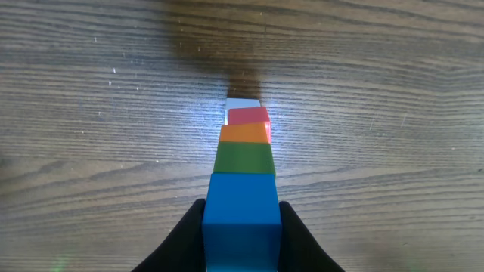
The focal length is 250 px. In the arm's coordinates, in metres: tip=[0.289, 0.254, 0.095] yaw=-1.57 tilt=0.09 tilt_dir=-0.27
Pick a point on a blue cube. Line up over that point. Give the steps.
Blue cube: at (242, 204)
Spot straight below the gripper: (241, 214)
Error right in the image ≈ 0.000 m
Error up in the image ≈ 0.014 m
Image right, in the arm's axes = (cos(yaw), sin(yaw)) = (cos(-1.57), sin(-1.57)) = (0.001, -1.000)
Image up, in the arm's axes = (-sin(yaw), cos(yaw)) = (1.000, 0.001)
Move = error right * image right + error up * image up = 0.000 * (0.001, -1.000) + 0.014 * (1.000, 0.001) = (0.014, 0.000) m
Target = tip + move = (0.289, 0.254) + (0.014, 0.000) = (0.303, 0.254) m
Length of the move = sqrt(0.014^2 + 0.000^2) = 0.014 m
Lined up to begin with (within 0.02 m)? 0.014 < 0.02, so yes
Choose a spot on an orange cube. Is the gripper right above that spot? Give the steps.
Orange cube: at (245, 132)
Spot straight below the gripper: (241, 214)
Error right in the image ≈ 0.002 m
Error up in the image ≈ 0.018 m
Image right, in the arm's axes = (cos(yaw), sin(yaw)) = (cos(-1.57), sin(-1.57)) = (0.001, -1.000)
Image up, in the arm's axes = (-sin(yaw), cos(yaw)) = (1.000, 0.001)
Move = error right * image right + error up * image up = 0.002 * (0.001, -1.000) + 0.018 * (1.000, 0.001) = (0.018, -0.002) m
Target = tip + move = (0.289, 0.254) + (0.018, -0.002) = (0.307, 0.252) m
Length of the move = sqrt(0.018^2 + (-0.002)^2) = 0.018 m
Lined up (within 0.02 m)? 0.018 < 0.02, so yes
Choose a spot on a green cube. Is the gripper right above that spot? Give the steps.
Green cube: at (245, 158)
Spot straight below the gripper: (241, 214)
Error right in the image ≈ 0.001 m
Error up in the image ≈ 0.017 m
Image right, in the arm's axes = (cos(yaw), sin(yaw)) = (cos(-1.57), sin(-1.57)) = (0.001, -1.000)
Image up, in the arm's axes = (-sin(yaw), cos(yaw)) = (1.000, 0.001)
Move = error right * image right + error up * image up = 0.001 * (0.001, -1.000) + 0.017 * (1.000, 0.001) = (0.017, -0.001) m
Target = tip + move = (0.289, 0.254) + (0.017, -0.001) = (0.306, 0.253) m
Length of the move = sqrt(0.017^2 + (-0.001)^2) = 0.017 m
Lined up (within 0.02 m)? 0.017 < 0.02, so yes
